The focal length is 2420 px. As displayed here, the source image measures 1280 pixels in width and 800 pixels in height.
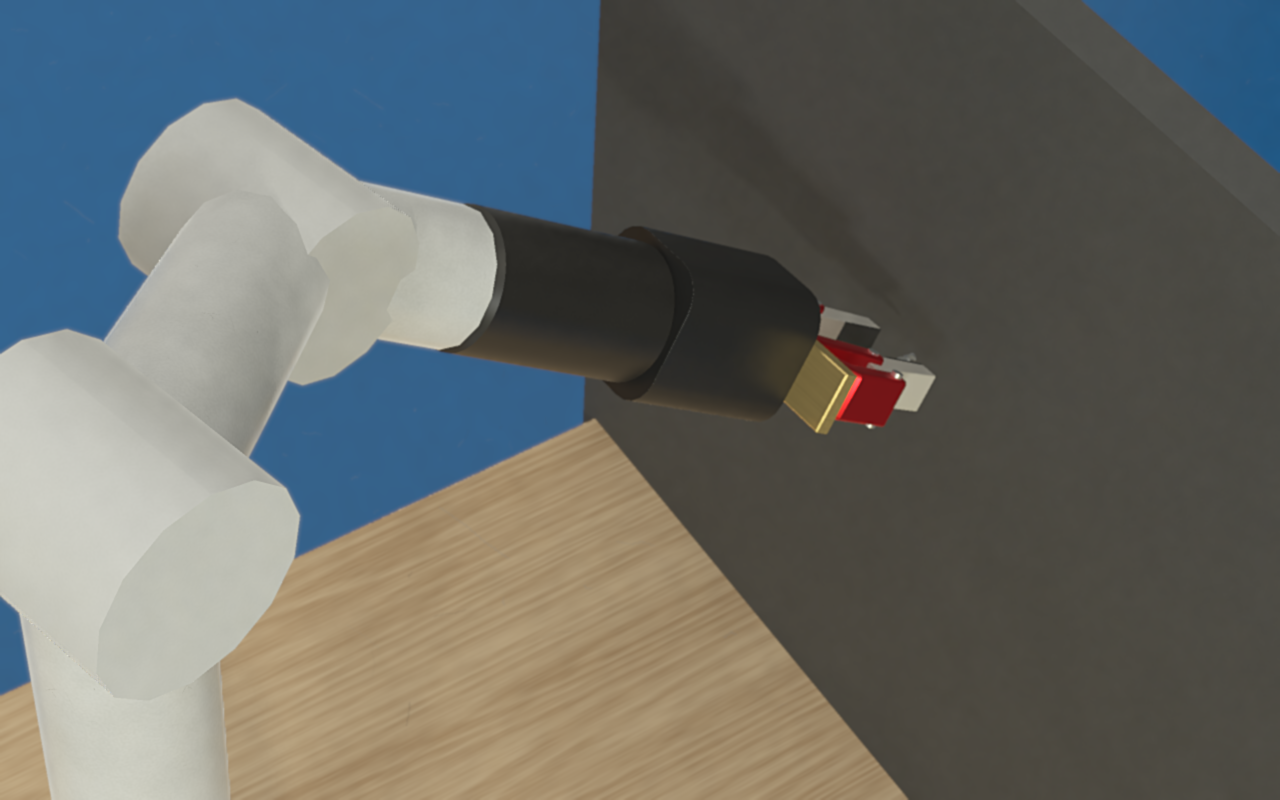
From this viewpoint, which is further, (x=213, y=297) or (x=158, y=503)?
(x=213, y=297)

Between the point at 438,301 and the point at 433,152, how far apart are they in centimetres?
206.0

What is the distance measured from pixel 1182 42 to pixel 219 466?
2584mm

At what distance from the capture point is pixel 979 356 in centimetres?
94.0

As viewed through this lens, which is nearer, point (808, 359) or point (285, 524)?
point (285, 524)

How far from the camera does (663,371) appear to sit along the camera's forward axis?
0.83 meters

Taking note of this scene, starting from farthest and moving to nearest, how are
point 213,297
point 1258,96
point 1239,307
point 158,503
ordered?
point 1258,96 > point 1239,307 > point 213,297 > point 158,503

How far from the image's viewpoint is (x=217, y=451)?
0.56m

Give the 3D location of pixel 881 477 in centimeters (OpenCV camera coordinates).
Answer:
(10.5, 3.4, 105.0)

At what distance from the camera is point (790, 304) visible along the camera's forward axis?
84.9 cm

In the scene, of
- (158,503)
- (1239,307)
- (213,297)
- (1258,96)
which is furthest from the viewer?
(1258,96)

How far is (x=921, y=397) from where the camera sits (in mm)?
912

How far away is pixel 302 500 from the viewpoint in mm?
2453

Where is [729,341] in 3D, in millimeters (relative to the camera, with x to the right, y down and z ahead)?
(31, -20, 835)

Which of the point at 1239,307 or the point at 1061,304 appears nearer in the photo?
the point at 1239,307

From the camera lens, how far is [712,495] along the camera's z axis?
1213 mm

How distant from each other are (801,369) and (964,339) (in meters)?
0.11

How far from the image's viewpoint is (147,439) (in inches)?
21.87

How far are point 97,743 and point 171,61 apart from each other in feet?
7.74

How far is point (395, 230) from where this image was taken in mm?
728

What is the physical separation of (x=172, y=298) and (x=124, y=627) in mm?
120

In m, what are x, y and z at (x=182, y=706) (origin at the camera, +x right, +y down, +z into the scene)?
(-0.115, 0.077, 0.608)

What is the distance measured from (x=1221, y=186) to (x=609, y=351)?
8.11 inches
